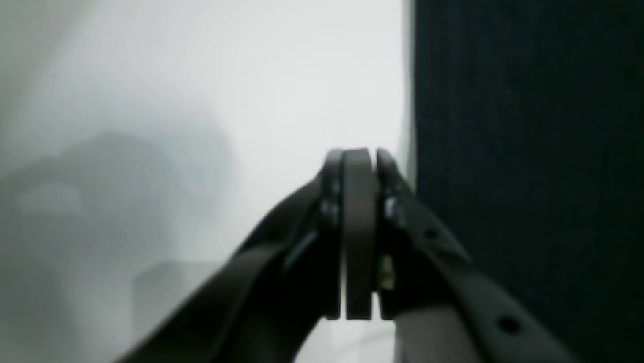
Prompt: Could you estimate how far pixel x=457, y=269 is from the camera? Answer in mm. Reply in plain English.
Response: The camera is separated from pixel x=457, y=269 by 74mm.

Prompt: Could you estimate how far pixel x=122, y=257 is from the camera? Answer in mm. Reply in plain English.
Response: The camera is separated from pixel x=122, y=257 by 194mm.

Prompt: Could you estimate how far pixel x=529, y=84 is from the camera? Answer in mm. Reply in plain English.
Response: The camera is separated from pixel x=529, y=84 by 167mm.

